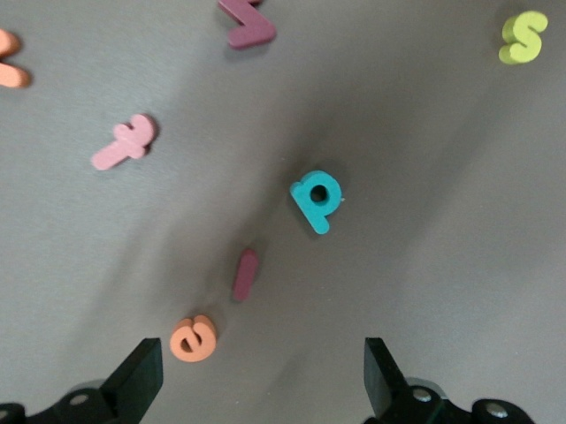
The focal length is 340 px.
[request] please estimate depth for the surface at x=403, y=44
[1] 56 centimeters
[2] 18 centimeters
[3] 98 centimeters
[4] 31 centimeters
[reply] [2]
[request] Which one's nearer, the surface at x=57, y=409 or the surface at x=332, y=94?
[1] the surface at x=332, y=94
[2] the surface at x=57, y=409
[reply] [2]
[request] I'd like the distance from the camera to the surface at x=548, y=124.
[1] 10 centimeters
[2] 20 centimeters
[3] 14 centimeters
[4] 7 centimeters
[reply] [2]
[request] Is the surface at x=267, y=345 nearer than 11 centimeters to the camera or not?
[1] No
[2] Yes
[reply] [1]
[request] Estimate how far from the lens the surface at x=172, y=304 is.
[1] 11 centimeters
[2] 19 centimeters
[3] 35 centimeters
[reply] [2]
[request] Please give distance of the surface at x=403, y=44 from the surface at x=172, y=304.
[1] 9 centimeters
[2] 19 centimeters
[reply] [2]
